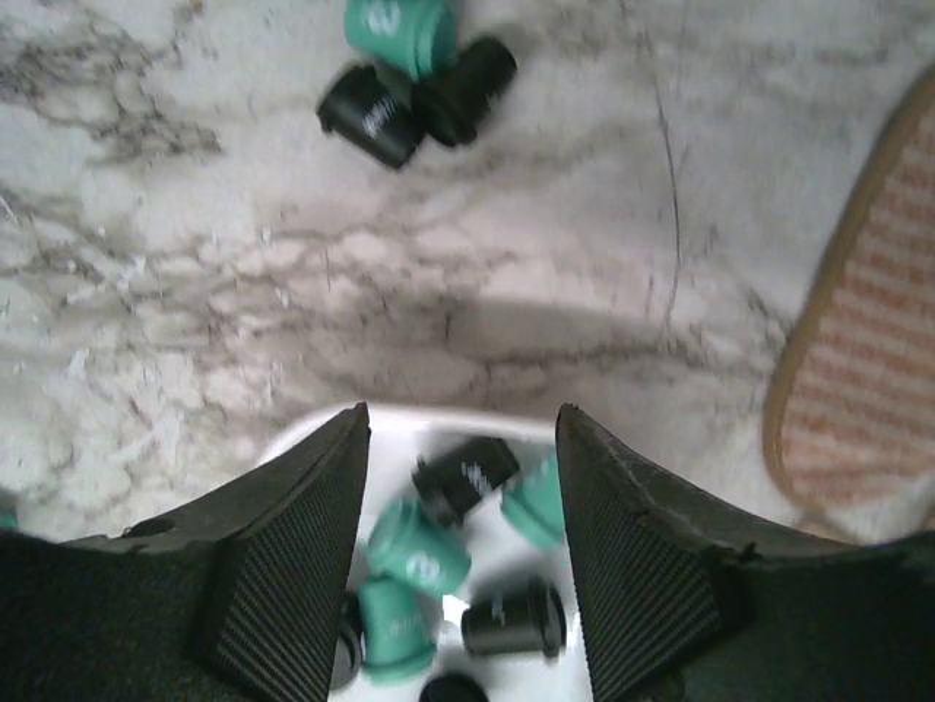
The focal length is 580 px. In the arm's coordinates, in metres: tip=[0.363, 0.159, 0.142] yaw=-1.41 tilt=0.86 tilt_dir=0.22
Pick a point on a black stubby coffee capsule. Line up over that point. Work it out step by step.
Black stubby coffee capsule: at (358, 108)
Where the gripper would land: (479, 387)
Gap right in the image ≈ -0.049 m
Gap up in the image ≈ 0.121 m
Image right, in the arm's axes = (cos(yaw), sin(yaw)) = (cos(-1.41), sin(-1.41)) = (0.160, -0.987)
Image up, in the arm's axes = (-sin(yaw), cos(yaw)) = (0.987, 0.160)
Move = gap right * image right + gap up * image up = -0.049 * (0.160, -0.987) + 0.121 * (0.987, 0.160) = (0.112, 0.068) m
Goal = tip + move = (0.363, 0.159) + (0.112, 0.068) = (0.475, 0.227) m
Distance to move = sqrt(0.112^2 + 0.068^2) = 0.131 m
Lined up to begin with (within 0.02 m)? 0.131 >= 0.02, so no
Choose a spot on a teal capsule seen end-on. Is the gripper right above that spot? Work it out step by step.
Teal capsule seen end-on: at (411, 35)
Where the gripper would land: (479, 387)
Gap right in the image ≈ -0.025 m
Gap up in the image ≈ 0.149 m
Image right, in the arm's axes = (cos(yaw), sin(yaw)) = (cos(-1.41), sin(-1.41)) = (0.160, -0.987)
Image up, in the arm's axes = (-sin(yaw), cos(yaw)) = (0.987, 0.160)
Move = gap right * image right + gap up * image up = -0.025 * (0.160, -0.987) + 0.149 * (0.987, 0.160) = (0.143, 0.049) m
Goal = tip + move = (0.363, 0.159) + (0.143, 0.049) = (0.506, 0.208) m
Distance to move = sqrt(0.143^2 + 0.049^2) = 0.151 m
Lined up (within 0.02 m)? 0.151 >= 0.02, so no
